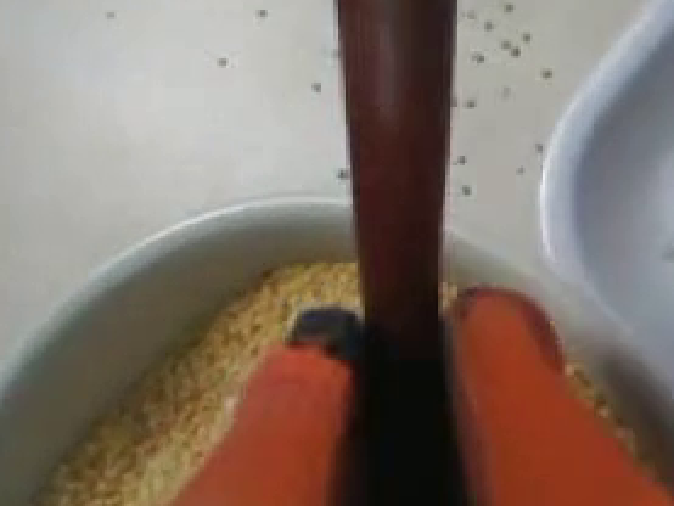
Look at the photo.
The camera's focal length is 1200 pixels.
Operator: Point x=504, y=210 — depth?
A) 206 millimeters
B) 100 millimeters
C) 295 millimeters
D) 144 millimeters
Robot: A) 206 millimeters
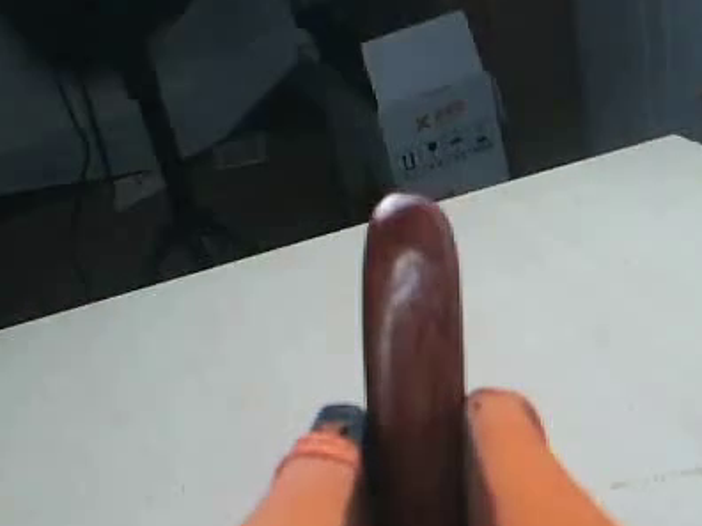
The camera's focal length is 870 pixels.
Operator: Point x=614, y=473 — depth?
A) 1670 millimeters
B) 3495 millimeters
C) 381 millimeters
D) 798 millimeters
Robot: C) 381 millimeters
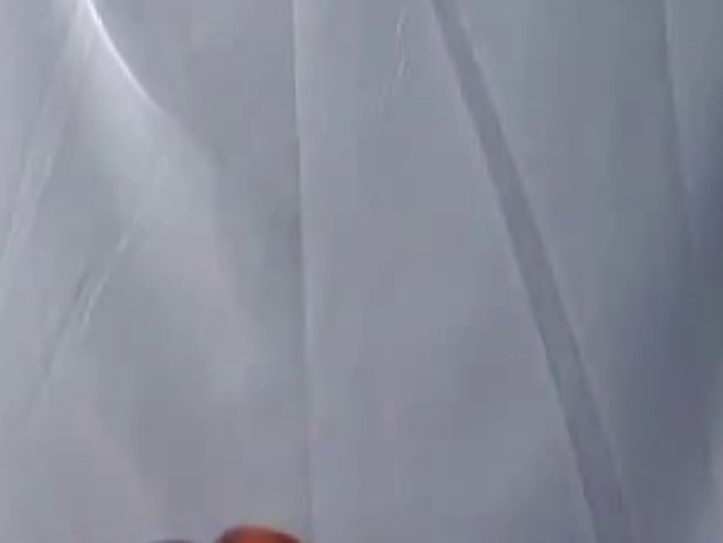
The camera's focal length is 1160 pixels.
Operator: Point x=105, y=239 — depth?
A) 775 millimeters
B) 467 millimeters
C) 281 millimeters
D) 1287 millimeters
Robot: A) 775 millimeters
